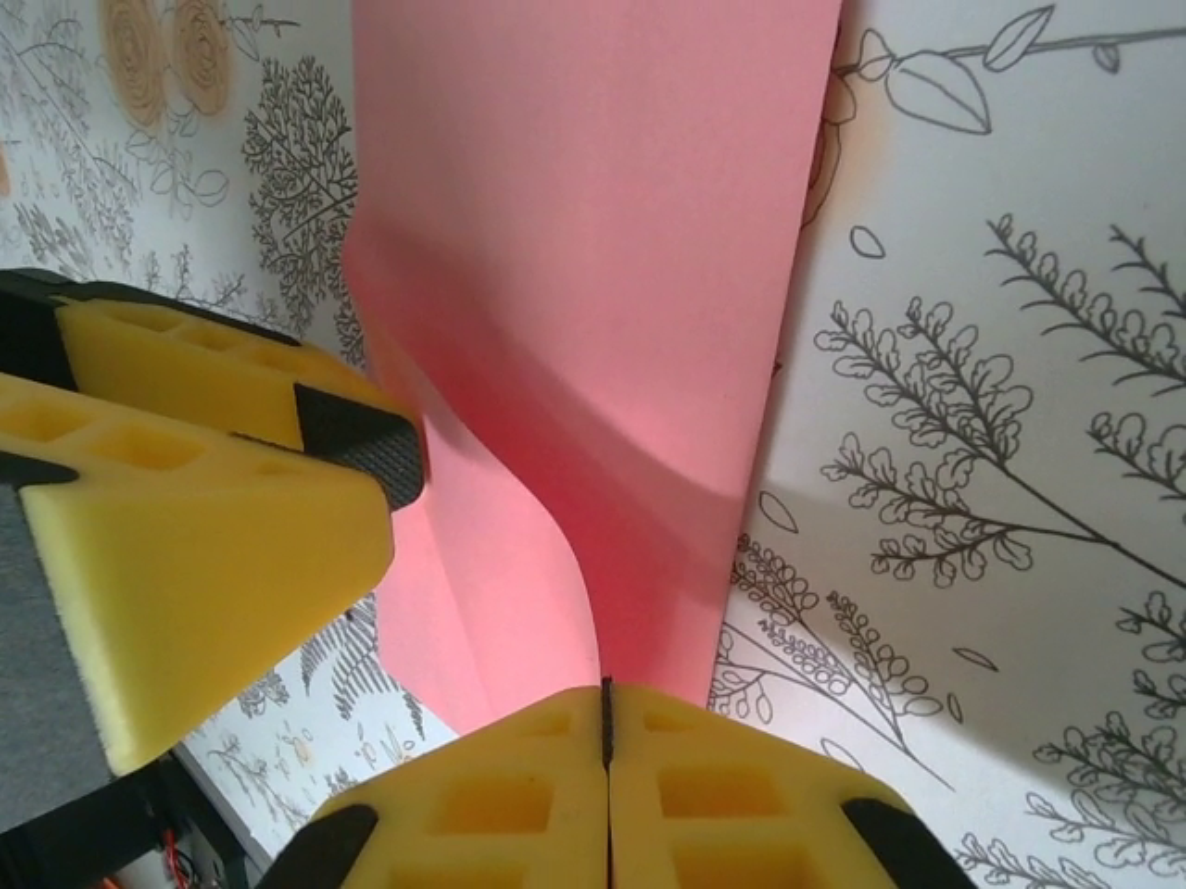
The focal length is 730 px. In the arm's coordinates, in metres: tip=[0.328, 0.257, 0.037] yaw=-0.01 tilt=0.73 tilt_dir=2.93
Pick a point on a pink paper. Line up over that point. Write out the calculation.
Pink paper: at (582, 171)
Spot straight below the gripper: (709, 639)
Error right in the picture ≈ -0.023 m
Error up in the picture ≈ 0.069 m
Picture right, in the arm's axes = (cos(yaw), sin(yaw)) = (cos(-0.01), sin(-0.01)) = (1.000, -0.010)
Picture up, in the arm's axes = (-sin(yaw), cos(yaw)) = (0.010, 1.000)
Move = error right × picture right + error up × picture up = -0.023 × (1.000, -0.010) + 0.069 × (0.010, 1.000) = (-0.022, 0.069) m
Goal = tip + move = (0.328, 0.257) + (-0.022, 0.069) = (0.306, 0.326) m
Length of the move = √((-0.022)² + 0.069²) = 0.072 m
Lined up before moving (within 0.02 m)? 0.072 ≥ 0.02, so no
